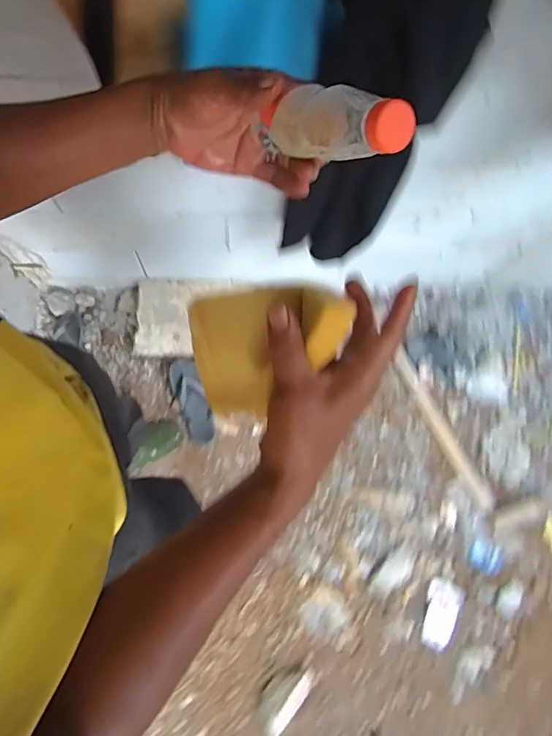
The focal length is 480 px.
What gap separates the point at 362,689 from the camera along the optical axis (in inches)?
49.88

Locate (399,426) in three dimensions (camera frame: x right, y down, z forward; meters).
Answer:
(0.347, 0.158, 1.391)

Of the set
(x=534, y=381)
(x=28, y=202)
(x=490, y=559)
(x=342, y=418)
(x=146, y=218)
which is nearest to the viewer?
(x=342, y=418)

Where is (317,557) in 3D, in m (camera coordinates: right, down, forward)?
(0.106, 0.501, 1.336)

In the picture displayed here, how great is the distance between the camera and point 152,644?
32.9 cm

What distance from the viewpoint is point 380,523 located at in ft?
4.454

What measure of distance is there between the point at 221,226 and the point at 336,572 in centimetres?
94.1

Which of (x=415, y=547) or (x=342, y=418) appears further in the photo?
(x=415, y=547)

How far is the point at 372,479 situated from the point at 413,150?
0.874 metres

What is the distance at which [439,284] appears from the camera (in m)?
1.530

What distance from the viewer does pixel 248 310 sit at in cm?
37.6

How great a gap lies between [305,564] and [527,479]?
65.7cm

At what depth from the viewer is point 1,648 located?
0.242 metres

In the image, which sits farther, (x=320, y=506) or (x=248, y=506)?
(x=320, y=506)

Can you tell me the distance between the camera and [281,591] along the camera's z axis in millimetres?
1303

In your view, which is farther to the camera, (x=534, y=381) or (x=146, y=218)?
(x=534, y=381)

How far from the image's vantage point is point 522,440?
1.445 metres

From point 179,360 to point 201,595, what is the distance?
43.41 inches

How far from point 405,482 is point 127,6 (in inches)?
52.08

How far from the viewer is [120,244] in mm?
1204

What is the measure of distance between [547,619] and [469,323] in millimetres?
835

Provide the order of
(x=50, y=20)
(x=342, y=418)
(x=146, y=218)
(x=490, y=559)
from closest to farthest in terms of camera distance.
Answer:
(x=342, y=418), (x=50, y=20), (x=146, y=218), (x=490, y=559)

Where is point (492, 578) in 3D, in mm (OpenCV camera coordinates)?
(567, 546, 1345)
